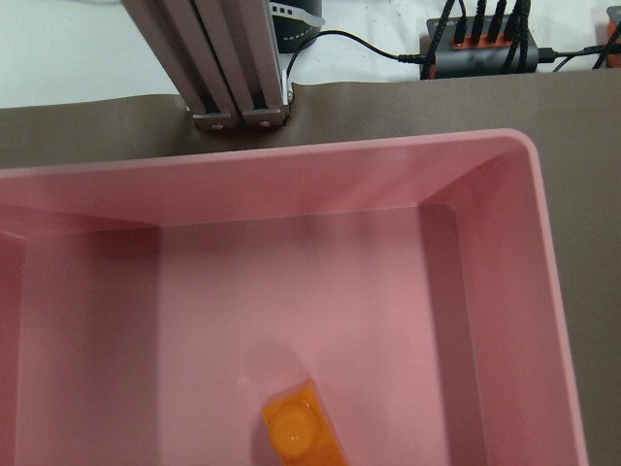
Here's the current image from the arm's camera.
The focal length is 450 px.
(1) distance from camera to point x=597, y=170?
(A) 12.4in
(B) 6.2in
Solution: A
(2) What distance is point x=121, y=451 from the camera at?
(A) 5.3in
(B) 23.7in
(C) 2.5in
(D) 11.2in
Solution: D
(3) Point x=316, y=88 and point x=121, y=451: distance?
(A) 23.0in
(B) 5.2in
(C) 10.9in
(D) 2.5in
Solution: C
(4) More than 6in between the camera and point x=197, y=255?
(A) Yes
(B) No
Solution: A
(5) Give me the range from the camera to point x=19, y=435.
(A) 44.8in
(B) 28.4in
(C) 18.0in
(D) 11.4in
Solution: D
